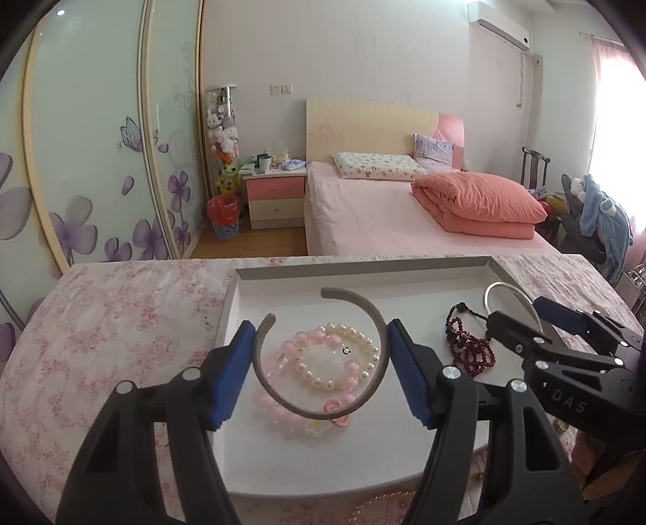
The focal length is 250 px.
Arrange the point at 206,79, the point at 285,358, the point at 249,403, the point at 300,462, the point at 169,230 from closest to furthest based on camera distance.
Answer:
the point at 300,462, the point at 249,403, the point at 285,358, the point at 169,230, the point at 206,79

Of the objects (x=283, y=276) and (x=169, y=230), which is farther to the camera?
(x=169, y=230)

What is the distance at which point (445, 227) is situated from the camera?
1.086 m

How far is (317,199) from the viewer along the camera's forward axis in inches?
53.60

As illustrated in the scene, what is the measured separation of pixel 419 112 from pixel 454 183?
1.189 metres

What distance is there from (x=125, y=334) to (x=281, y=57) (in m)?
2.136

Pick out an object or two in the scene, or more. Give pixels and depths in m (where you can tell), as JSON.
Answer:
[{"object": "silver bangle", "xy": [499, 287]}, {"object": "pearl strand", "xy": [380, 505]}, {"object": "pink bed", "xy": [384, 214], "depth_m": 1.175}, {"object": "pearl bracelet", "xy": [309, 374]}, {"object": "grey open cuff bangle", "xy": [378, 319]}, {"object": "grey tray", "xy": [363, 269], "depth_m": 0.266}]

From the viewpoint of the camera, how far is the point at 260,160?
68.03 inches

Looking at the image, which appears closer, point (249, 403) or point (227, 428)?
point (227, 428)

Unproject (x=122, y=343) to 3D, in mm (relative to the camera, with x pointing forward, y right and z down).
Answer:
(188, -209, 84)

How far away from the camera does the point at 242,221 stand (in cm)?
196.5

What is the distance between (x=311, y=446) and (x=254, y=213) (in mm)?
1853

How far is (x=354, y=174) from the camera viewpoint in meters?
1.590

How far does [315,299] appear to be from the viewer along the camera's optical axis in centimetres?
25.7

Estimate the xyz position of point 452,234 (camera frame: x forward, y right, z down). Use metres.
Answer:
(1.052, 0.616, -0.136)

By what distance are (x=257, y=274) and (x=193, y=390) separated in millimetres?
193

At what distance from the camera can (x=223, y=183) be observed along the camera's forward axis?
179.3 cm

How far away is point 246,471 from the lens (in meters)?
0.116
